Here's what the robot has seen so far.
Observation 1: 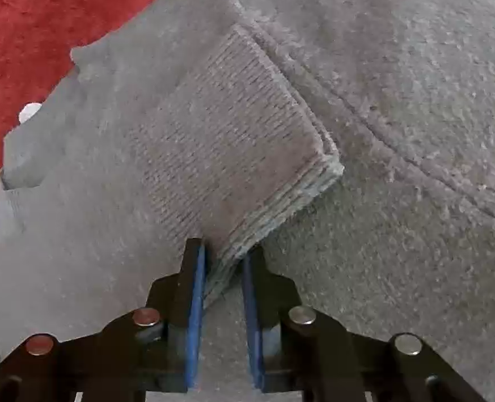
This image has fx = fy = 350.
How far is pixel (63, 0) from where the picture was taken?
about 166 millimetres

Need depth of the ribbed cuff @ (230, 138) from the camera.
about 133 millimetres

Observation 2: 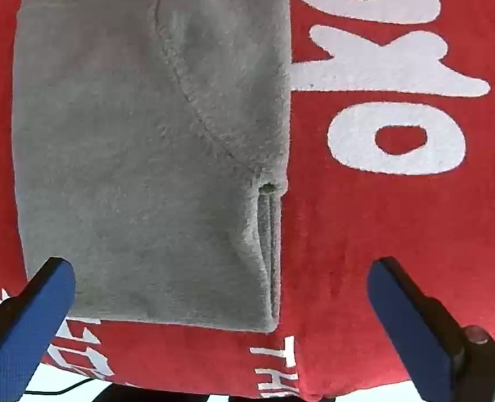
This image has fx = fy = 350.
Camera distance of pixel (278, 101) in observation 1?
about 122 millimetres

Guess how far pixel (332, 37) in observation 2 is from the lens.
about 281 millimetres

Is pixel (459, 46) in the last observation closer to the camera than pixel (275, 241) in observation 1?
no

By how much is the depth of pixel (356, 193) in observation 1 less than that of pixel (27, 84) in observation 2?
135 millimetres

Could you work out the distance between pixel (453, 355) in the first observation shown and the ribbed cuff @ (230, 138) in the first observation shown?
about 114 millimetres

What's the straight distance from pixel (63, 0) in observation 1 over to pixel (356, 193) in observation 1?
about 196 millimetres

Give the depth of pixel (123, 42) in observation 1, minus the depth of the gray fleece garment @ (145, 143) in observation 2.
-62 millimetres

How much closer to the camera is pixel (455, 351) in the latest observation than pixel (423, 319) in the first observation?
30 millimetres

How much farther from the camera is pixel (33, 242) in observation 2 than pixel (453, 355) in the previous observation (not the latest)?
163 millimetres

